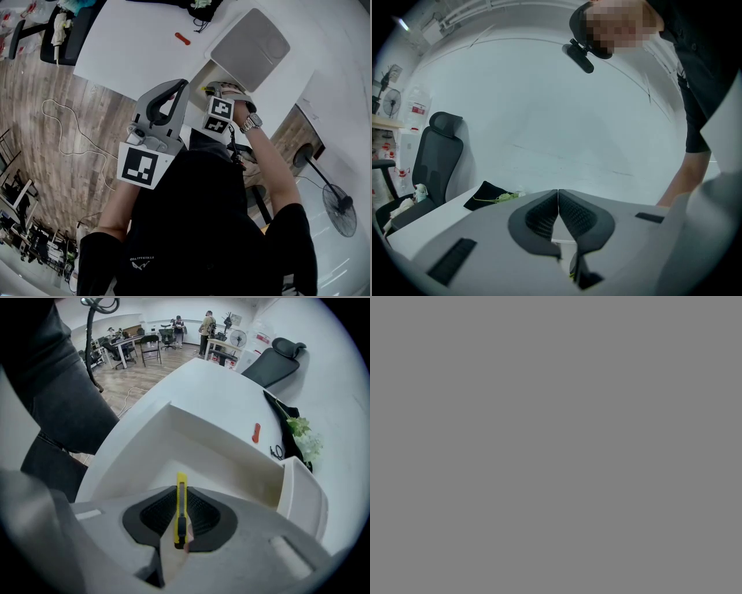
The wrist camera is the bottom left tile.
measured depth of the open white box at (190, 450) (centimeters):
18.4
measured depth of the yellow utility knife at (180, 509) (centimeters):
9.4
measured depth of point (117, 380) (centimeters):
141.1
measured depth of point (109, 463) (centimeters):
11.8
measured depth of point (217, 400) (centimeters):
19.2
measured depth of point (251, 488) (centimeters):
15.2
